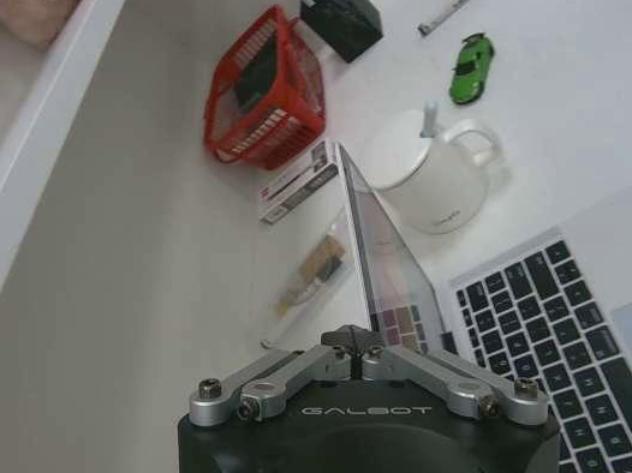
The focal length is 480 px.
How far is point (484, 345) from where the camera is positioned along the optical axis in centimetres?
38.1

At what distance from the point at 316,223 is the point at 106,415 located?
326mm

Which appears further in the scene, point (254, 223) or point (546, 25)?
point (254, 223)

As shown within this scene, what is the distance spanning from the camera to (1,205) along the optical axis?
0.732ft

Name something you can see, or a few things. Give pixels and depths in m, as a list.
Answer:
- red basket [266,105]: 0.638 m
- white mug [433,183]: 0.412 m
- thin silver laptop [566,333]: 0.340 m
- green toy car [472,66]: 0.511 m

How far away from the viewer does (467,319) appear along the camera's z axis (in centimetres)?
40.2

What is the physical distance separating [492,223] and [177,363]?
14.45 inches

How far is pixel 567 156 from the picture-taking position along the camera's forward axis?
16.08 inches

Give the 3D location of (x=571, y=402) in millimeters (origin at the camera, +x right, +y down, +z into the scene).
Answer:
(176, 114, 319)

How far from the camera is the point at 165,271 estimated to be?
57.7 cm

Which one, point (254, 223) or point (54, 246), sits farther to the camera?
point (254, 223)

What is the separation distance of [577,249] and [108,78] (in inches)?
24.21

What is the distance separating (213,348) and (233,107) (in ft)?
1.433

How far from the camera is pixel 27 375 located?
0.418 meters

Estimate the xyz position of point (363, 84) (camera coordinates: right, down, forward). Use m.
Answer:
(0.070, -0.223, 0.688)

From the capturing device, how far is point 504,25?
0.533 m

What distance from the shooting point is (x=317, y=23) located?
2.272ft

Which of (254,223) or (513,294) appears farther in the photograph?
(254,223)
